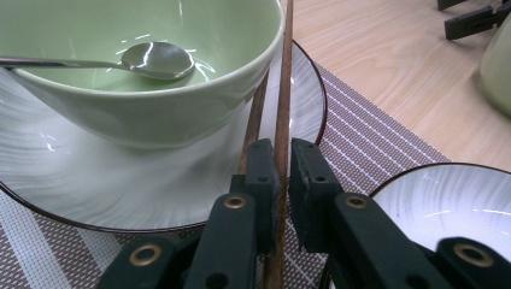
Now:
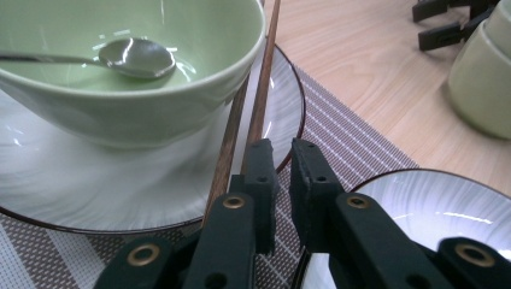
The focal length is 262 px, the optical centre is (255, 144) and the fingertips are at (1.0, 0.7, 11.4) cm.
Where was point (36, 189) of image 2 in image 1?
[68, 190]
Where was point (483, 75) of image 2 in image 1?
out of view
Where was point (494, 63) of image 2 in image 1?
out of view
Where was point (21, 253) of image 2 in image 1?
[55, 251]
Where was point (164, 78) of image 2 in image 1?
[184, 79]
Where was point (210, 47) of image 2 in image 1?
[228, 46]
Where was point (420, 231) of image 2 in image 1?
[455, 230]
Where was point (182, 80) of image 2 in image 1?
[201, 79]
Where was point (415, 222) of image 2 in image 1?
[449, 220]
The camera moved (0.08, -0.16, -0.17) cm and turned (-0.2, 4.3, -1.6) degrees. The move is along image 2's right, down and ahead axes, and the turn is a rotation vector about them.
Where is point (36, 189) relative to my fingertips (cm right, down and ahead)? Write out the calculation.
Match in image 1: (68, 190)
Lens distortion: small
Corrected for the turn = (68, 190) rotated by (0.2, -4.3, 1.6) degrees = (35, 186)
Shift in y = 186 − 189 = -3 px, too small to triangulate
Depth by eye ≈ 11.7 cm
Right of the camera ≈ -9.9 cm
Down from the camera ≈ 2.1 cm
From the fingertips = (right, down, depth) − fingertips = (-9.9, 2.1, 11.7) − (1.0, 0.7, 11.4) = (-10.9, 1.4, 0.3) cm
Between the fingers? no
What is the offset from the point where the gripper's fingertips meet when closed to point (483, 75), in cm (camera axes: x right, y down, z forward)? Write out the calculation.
Match in image 1: out of view, so can't triangulate
Depth by eye ≈ 21.4 cm
Right of the camera ≈ 18.8 cm
Down from the camera ≈ -5.7 cm
From the fingertips = (right, down, depth) − fingertips = (18.8, -5.7, 21.4) − (1.0, 0.7, 11.4) = (17.8, -6.4, 10.0) cm
Between the fingers? no
